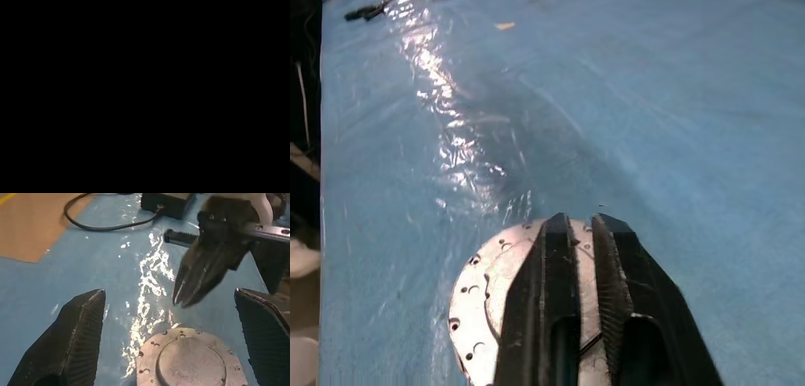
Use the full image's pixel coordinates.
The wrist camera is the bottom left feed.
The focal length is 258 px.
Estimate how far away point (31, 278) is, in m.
0.339
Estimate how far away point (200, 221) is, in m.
0.222
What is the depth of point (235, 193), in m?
0.213
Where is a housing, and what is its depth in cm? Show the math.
Pixel: (192, 382)
Opposite edges: (136, 377), (245, 377)
Size in pixels = 245 − 136 = 109 px
Real size ≈ 8.7 cm
Distance = focal length × real size ÷ size in pixels = 258 × 8.7 ÷ 109 = 20.6 cm
